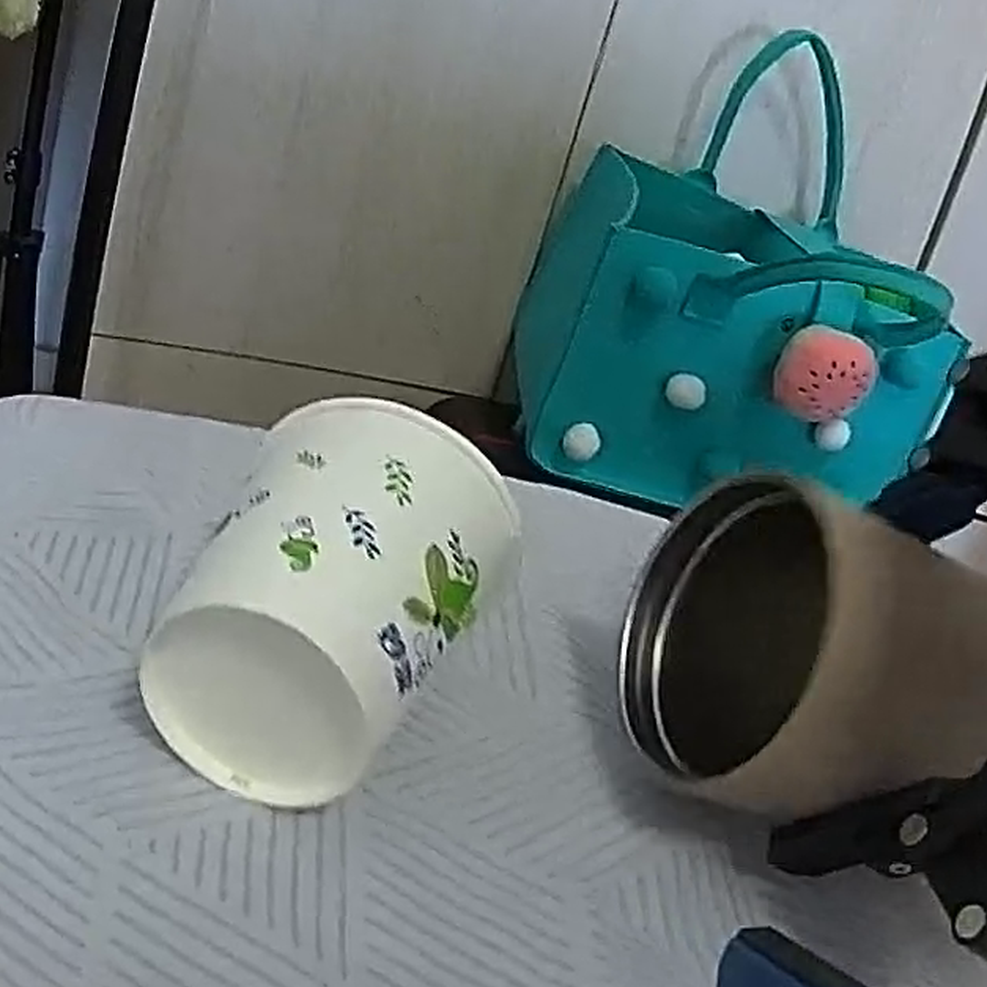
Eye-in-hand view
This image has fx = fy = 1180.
(1) Say the depth of the white printed paper cup.
Solution: Around 0.244 m.
(2) distance from the white printed paper cup at x=372, y=532 to the teal bag at x=660, y=312?
Solution: Around 0.540 m.
(3) What's the overall length of the white printed paper cup?
Solution: Around 0.096 m.
(4) How about the white printed paper cup, does it exceed 0.03 m across?
Solution: Yep.
